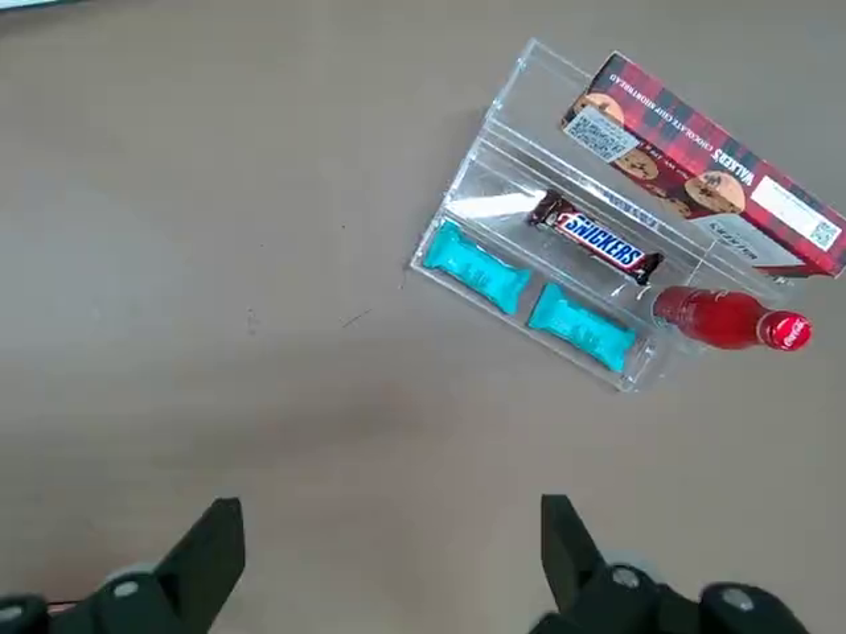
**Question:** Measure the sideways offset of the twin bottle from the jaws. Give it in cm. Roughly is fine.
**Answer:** The left/right gap between the gripper fingers and the twin bottle measures 26 centimetres to the right.

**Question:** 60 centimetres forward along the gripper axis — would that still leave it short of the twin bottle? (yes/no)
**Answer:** no

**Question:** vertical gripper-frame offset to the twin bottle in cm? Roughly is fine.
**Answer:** In the wrist camera image, the vertical offset of the twin bottle from the gripper's pointing line is 2 centimetres up.

